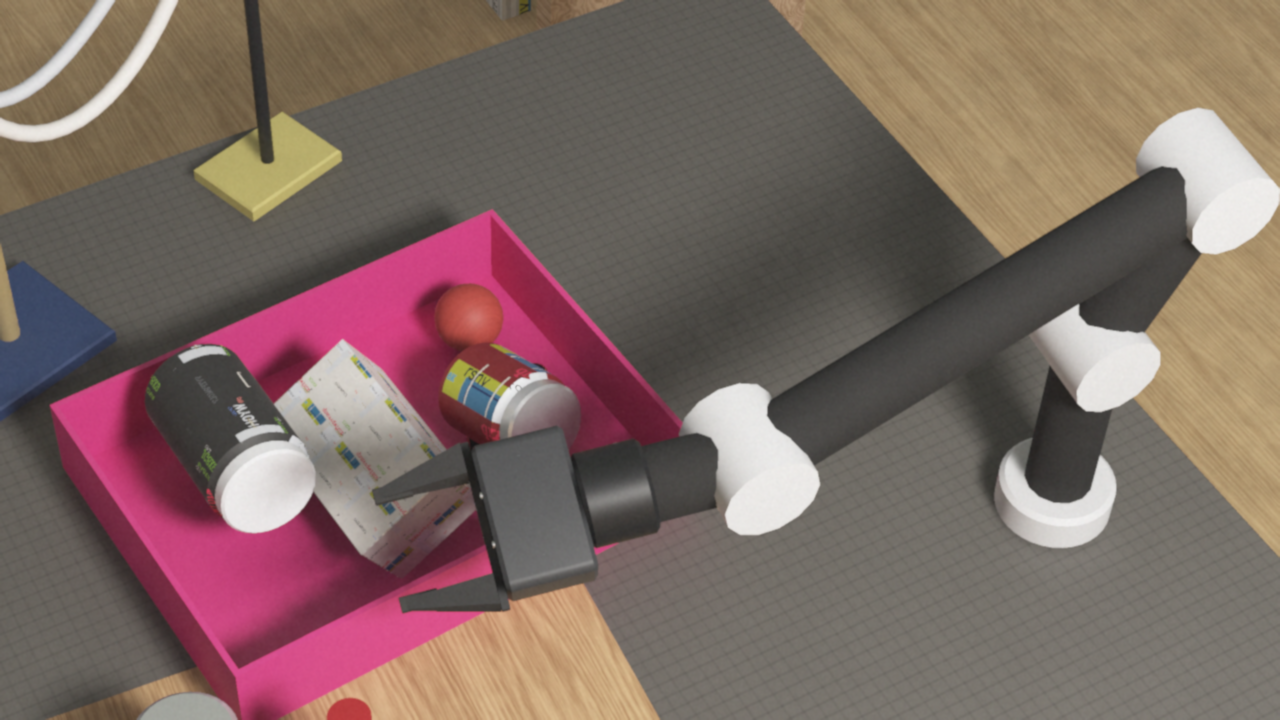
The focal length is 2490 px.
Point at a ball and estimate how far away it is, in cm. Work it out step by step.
Pixel: (468, 316)
Edge pixels: (435, 324), (500, 306)
Apparent size = √((500 - 435)² + (324 - 306)²) = 67 px
Actual size ≈ 5.4 cm
Distance = focal length × actual size / apparent size = 2490 × 5.4 / 67 = 200.7 cm
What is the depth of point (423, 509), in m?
1.860
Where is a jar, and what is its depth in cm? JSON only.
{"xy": [504, 396], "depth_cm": 190.2}
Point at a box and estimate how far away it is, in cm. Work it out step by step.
Pixel: (367, 454)
Edge pixels: (303, 377), (438, 544)
Apparent size = √((438 - 303)² + (544 - 377)²) = 215 px
Actual size ≈ 17.0 cm
Distance = focal length × actual size / apparent size = 2490 × 17.0 / 215 = 196.9 cm
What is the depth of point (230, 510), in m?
1.830
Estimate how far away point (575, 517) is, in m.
1.652
